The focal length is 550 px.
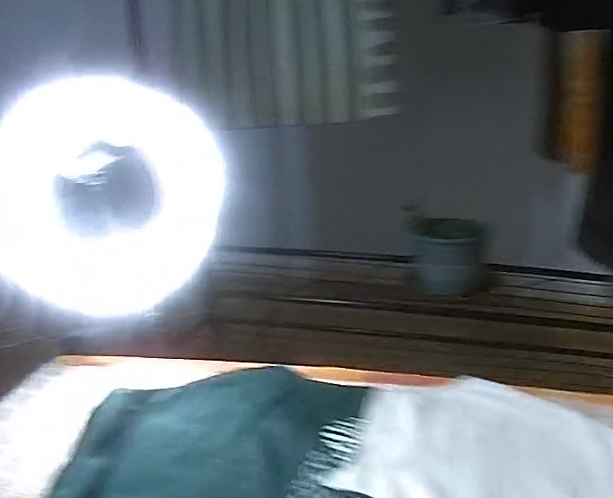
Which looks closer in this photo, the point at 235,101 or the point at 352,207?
the point at 235,101

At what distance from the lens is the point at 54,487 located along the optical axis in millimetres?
435

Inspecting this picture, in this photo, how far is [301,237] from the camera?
1674 millimetres

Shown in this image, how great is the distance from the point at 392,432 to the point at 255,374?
18.5 centimetres

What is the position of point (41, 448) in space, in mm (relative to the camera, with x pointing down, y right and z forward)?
(210, -295, 531)

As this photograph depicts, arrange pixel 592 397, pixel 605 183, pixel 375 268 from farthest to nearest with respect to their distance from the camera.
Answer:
1. pixel 375 268
2. pixel 605 183
3. pixel 592 397

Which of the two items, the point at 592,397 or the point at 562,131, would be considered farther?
the point at 562,131

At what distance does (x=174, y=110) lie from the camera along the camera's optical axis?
0.612 metres

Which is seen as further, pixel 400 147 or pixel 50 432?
pixel 400 147

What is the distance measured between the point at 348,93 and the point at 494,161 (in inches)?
25.69

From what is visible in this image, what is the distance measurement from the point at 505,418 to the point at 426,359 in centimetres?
71.1

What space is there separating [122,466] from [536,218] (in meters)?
1.288

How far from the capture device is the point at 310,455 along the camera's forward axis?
0.481m

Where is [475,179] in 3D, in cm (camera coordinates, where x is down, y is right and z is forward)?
(-20.2, 45.8, 146.1)

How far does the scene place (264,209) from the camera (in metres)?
1.668

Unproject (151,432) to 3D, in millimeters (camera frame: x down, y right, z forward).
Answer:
(186, -161, 529)

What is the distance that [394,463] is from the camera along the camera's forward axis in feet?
1.514

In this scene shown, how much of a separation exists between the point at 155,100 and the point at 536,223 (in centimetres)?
116.1

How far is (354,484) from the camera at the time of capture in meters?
0.441

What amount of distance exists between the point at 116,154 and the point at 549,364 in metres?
1.022

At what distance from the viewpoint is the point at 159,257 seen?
66.0cm

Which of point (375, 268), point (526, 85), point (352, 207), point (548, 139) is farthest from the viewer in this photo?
point (352, 207)

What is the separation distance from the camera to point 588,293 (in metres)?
0.985
